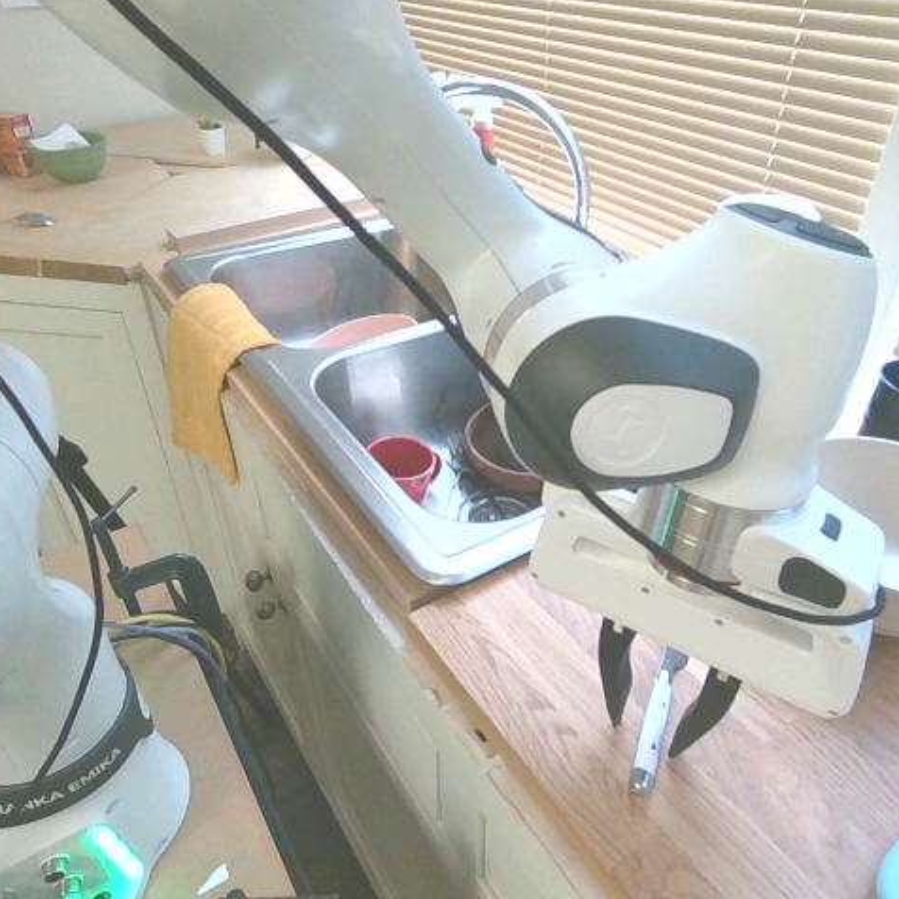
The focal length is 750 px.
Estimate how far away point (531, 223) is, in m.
0.395
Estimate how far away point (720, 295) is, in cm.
31.3
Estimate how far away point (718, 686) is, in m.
0.446
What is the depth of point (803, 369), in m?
0.324
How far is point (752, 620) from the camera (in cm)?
41.1
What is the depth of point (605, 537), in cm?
44.2
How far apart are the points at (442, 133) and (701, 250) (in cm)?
13.4
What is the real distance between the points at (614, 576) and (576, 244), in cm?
19.6
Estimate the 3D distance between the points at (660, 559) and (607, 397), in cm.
14.6
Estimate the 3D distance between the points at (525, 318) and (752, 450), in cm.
12.3
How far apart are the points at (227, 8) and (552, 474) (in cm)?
21.1
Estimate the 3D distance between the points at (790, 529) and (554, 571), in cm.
15.1
